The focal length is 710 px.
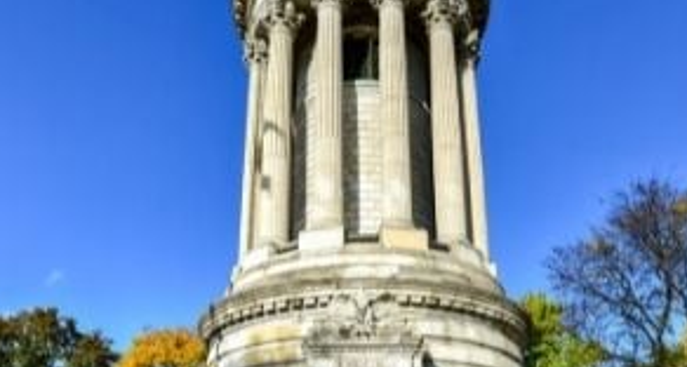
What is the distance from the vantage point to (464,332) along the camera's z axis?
1996cm

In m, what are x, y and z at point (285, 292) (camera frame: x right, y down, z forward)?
(-1.61, 3.11, 20.13)

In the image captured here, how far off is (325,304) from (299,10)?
39.4 feet

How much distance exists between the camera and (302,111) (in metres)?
26.8

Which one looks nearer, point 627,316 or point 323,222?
point 323,222

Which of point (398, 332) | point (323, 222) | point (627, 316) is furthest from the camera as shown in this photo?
point (627, 316)

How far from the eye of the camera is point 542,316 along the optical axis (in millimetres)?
47182

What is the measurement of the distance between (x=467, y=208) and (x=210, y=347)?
9.86 meters

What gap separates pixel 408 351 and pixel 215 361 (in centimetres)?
695

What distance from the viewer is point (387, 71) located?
78.0 feet

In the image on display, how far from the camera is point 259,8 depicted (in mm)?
27142

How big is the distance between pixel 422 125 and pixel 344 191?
4.47 metres

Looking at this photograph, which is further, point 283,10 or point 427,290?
point 283,10

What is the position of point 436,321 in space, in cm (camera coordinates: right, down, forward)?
(264, 387, 1977)

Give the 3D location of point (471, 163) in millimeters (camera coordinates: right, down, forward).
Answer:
(4673, -724, 25591)

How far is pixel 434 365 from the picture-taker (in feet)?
62.6

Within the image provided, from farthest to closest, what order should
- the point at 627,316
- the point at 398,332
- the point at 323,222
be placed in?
1. the point at 627,316
2. the point at 323,222
3. the point at 398,332

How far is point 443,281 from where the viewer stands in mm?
20021

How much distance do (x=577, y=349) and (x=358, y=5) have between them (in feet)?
69.0

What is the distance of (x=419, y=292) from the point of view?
19.7m

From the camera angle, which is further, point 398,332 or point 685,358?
point 685,358

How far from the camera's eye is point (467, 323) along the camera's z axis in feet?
66.2

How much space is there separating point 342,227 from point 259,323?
3.76m
